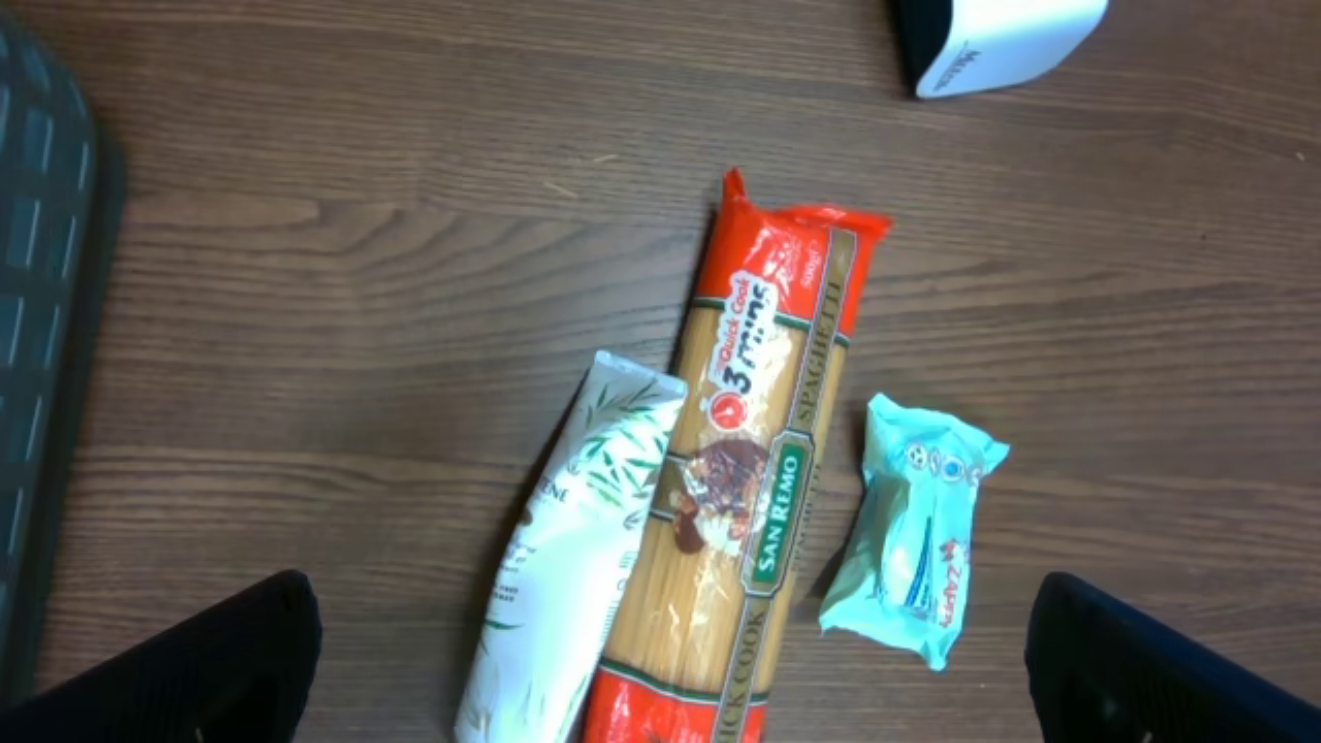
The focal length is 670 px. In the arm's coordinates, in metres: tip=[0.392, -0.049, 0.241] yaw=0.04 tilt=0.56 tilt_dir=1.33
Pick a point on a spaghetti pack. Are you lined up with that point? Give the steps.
Spaghetti pack: at (748, 496)
Spot straight below the gripper: (584, 486)
Offset right in the image ≈ 0.078 m
Offset up in the image ≈ -0.006 m
Image right, in the arm's axes = (cos(yaw), sin(yaw)) = (cos(0.04), sin(0.04)) = (0.999, 0.040)
Image up, in the arm's axes = (-sin(yaw), cos(yaw)) = (-0.040, 0.999)
Move = offset right × image right + offset up × image up = 0.078 × (0.999, 0.040) + (-0.006) × (-0.040, 0.999) = (0.078, -0.003) m
Goal = tip + move = (0.392, -0.049) + (0.078, -0.003) = (0.470, -0.052) m
Length of the move = √(0.078² + (-0.003)²) = 0.078 m
Lined up (within 0.02 m)? 0.078 ≥ 0.02, so no
